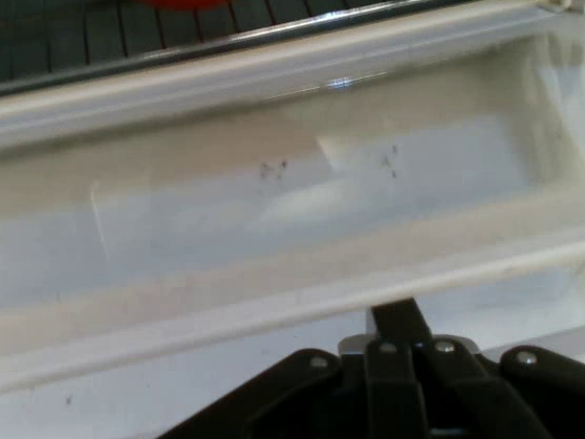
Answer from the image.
Compute the depth of pixel (394, 133) in camera coordinates. (in centimetres) Just the number.
36.2
From where the camera stands, is pixel (120, 203) or pixel (266, 405) closer?
pixel (266, 405)
Tell me the distance from the viewpoint to pixel (107, 212). (in centimetres) Just the number.
34.7
How far is pixel (302, 369) from where the picture was taken? (in centimetres) Just the number.
13.0
Pixel (144, 202) farther than pixel (505, 404) by? (in centimetres) Just the number.
24.0
Now find how far pixel (107, 212) is from pixel (505, 404). (in centimetres) Just the number.
27.7
Based on this photo, what's the distance between pixel (394, 133) and pixel (266, 405)? (in centimetres) Just the number.
26.6
